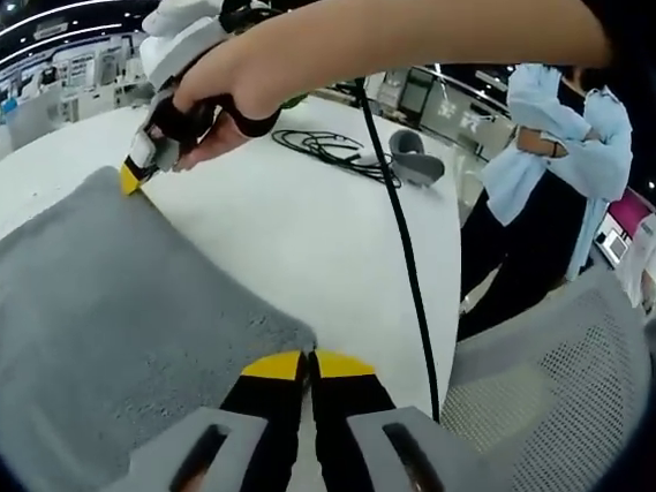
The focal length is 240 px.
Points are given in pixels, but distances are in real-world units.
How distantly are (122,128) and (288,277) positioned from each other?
653 millimetres

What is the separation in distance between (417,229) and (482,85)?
22.006ft

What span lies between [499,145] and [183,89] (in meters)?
6.938

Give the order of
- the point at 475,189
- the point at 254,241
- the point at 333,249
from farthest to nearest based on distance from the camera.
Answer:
the point at 475,189 > the point at 333,249 > the point at 254,241

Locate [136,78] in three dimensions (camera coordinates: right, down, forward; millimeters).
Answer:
(-2057, -1818, 1552)

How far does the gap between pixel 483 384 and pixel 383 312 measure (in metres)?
0.118

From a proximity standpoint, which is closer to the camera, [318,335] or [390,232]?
[318,335]

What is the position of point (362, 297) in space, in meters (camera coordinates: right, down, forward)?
(0.033, 0.049, 0.227)

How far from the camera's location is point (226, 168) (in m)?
0.353

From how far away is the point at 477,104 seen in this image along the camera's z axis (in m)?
4.542

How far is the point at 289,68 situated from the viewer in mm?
107

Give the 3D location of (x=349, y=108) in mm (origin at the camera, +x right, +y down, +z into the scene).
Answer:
(142, -834, 1324)

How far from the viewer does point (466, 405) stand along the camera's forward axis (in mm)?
143

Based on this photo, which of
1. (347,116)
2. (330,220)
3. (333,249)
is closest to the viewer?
(333,249)

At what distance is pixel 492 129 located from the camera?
15.298 ft

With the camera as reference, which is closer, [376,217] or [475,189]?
[376,217]

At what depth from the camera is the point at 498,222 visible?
577 mm

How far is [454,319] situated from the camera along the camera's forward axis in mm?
235

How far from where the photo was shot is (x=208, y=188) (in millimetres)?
298

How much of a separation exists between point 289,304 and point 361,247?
0.402 ft

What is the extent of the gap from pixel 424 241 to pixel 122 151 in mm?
576

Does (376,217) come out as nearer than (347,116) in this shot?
Yes

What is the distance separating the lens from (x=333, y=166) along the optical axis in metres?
0.467
